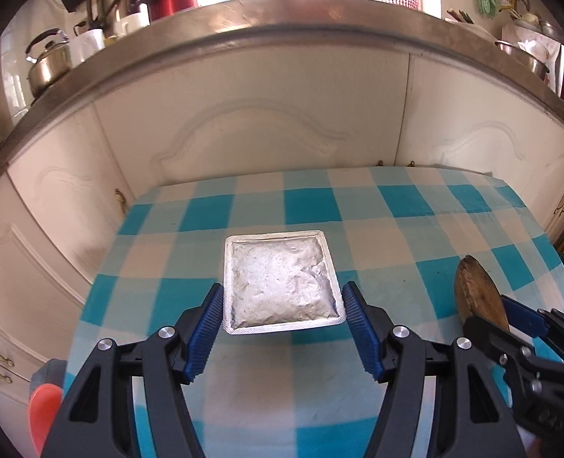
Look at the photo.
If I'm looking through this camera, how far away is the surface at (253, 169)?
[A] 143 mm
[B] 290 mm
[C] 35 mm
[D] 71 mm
B
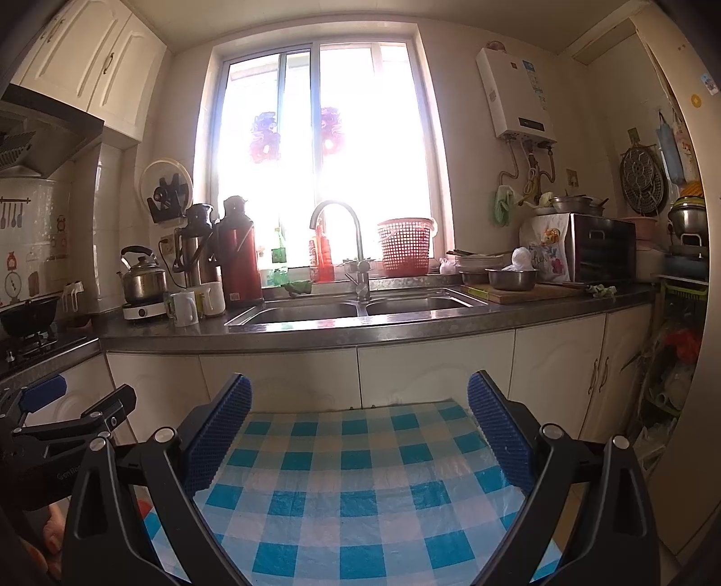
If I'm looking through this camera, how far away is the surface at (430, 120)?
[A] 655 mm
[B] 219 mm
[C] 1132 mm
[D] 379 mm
C
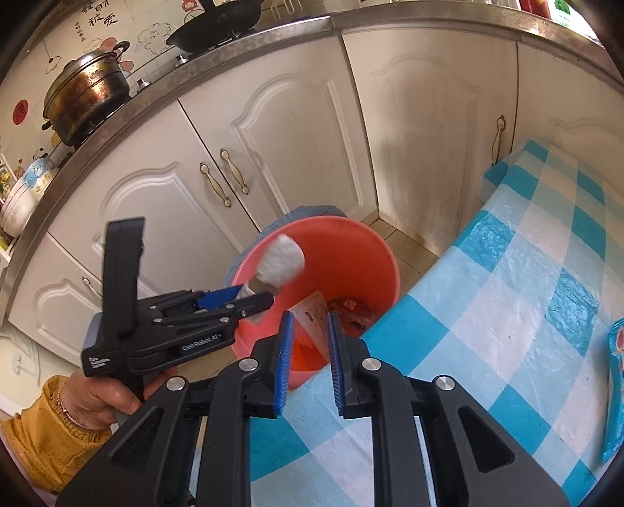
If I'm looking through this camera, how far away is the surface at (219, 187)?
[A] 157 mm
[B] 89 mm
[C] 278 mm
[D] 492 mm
D
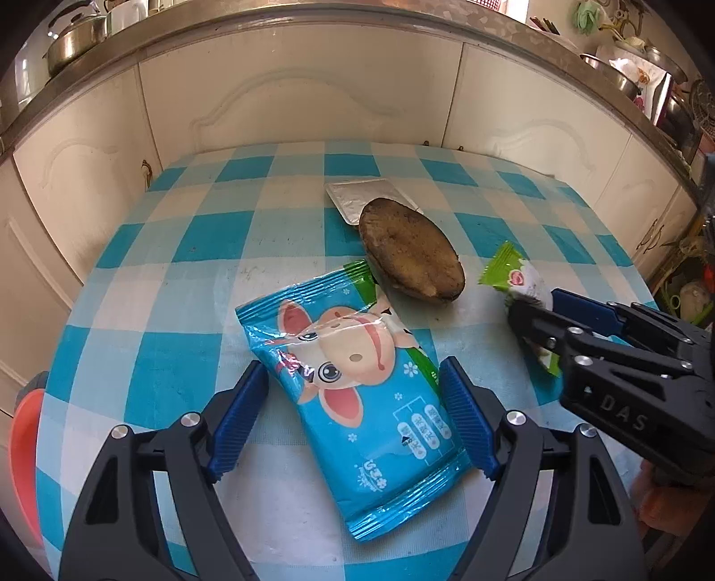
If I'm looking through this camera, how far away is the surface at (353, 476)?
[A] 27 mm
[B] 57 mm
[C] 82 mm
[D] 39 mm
C
